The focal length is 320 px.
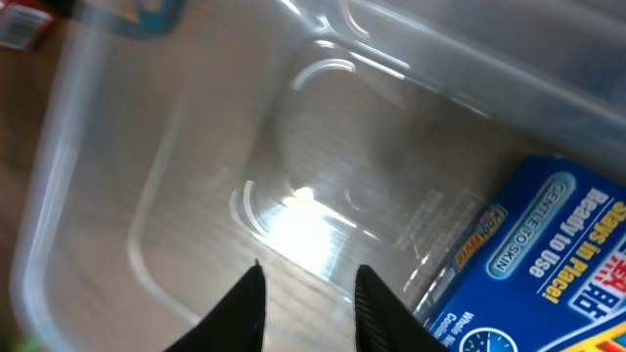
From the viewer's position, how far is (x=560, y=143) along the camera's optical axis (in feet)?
0.439

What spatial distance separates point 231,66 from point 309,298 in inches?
5.26

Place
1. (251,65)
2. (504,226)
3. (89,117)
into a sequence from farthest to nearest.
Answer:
(89,117)
(251,65)
(504,226)

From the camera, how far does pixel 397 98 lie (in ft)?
0.486

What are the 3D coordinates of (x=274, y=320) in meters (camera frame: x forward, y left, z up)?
(0.185, 0.021, -0.085)

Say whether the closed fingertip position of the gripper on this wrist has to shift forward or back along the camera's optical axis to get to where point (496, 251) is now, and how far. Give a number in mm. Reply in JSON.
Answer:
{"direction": "forward", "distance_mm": 21}

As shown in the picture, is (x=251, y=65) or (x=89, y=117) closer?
(x=251, y=65)

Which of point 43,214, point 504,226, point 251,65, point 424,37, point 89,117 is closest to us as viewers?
point 504,226

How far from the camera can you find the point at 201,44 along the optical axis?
0.171 m

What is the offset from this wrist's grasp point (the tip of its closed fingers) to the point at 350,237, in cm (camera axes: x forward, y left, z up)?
(6.9, -2.1, 0.3)

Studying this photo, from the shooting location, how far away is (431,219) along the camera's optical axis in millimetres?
151

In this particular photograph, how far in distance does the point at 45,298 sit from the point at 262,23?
0.253 m

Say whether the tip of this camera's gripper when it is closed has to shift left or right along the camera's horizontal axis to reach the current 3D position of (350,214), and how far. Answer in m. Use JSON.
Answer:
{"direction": "right", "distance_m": 0.021}

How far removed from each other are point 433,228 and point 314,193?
0.061 metres

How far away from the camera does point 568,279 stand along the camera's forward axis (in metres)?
0.109

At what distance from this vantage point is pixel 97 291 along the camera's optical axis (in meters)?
0.220

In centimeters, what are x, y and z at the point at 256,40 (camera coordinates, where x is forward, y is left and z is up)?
(16.2, 2.7, 6.9)

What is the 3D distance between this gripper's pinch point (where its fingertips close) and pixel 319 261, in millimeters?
77

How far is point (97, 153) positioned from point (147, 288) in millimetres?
94

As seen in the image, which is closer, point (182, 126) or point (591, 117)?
point (591, 117)

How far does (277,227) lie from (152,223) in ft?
0.275

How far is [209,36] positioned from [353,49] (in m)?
0.078

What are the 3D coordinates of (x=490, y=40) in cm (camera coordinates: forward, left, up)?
(13.5, -7.8, 5.8)

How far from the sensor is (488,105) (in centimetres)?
13.9

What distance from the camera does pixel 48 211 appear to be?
22.0cm

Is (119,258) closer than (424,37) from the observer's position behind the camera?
No

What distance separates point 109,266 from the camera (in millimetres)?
213
